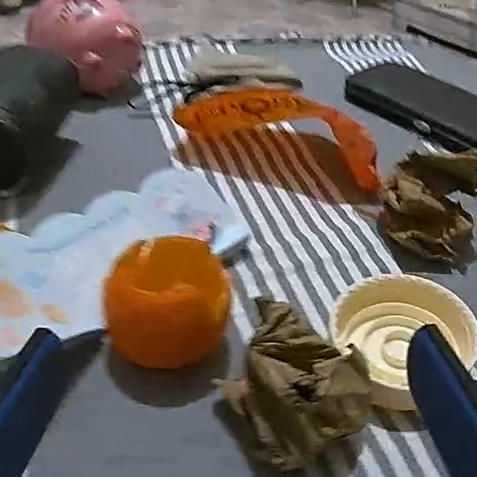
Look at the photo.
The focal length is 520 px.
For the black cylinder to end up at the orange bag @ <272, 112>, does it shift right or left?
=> Right
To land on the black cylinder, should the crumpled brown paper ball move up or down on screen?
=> Up
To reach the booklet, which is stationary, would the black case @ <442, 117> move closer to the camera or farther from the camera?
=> Closer
